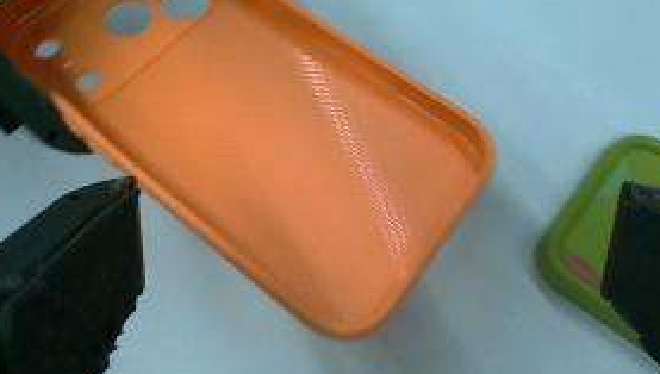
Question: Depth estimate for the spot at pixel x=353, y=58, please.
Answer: 16.1 cm.

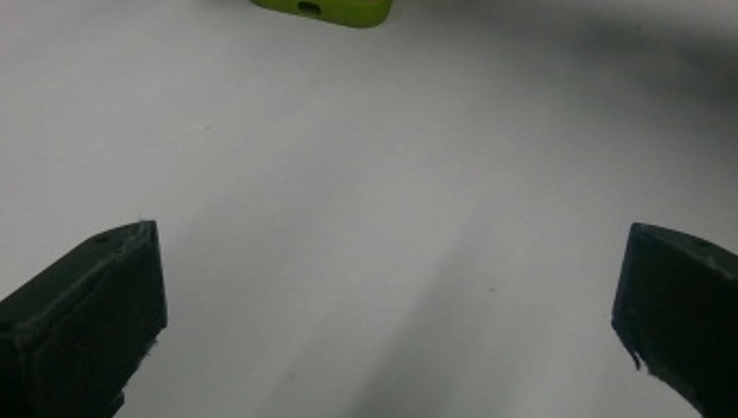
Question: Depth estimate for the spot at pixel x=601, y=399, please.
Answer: 14.9 cm.

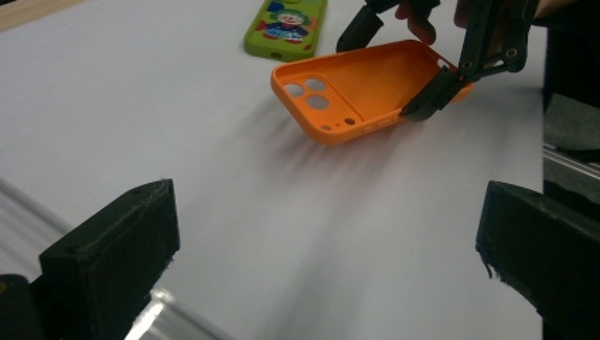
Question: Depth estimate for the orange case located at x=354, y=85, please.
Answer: 23.7 cm.

